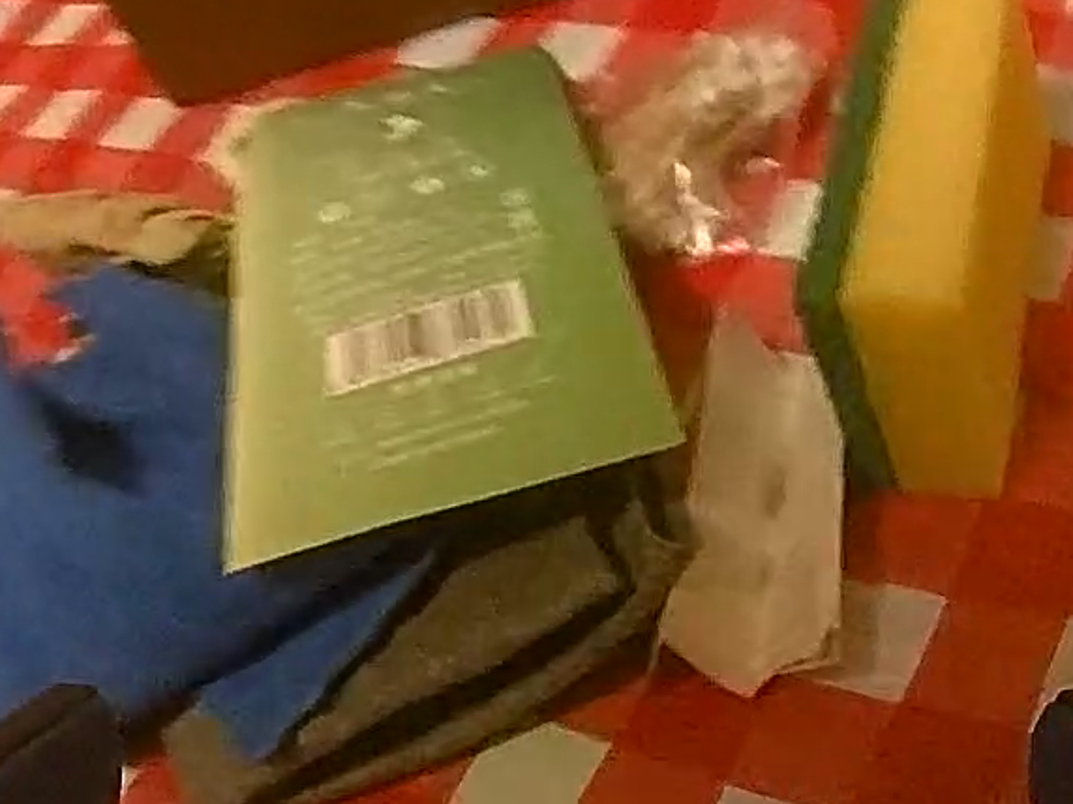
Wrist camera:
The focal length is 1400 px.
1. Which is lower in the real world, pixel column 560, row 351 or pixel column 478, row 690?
pixel column 478, row 690
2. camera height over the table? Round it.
26 cm
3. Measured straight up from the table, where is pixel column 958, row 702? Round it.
0 cm
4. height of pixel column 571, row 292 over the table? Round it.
4 cm
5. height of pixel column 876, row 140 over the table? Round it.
7 cm
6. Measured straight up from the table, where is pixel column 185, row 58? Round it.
2 cm
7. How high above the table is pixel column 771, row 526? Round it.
2 cm
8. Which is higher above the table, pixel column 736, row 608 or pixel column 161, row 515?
pixel column 161, row 515
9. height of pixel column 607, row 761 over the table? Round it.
0 cm
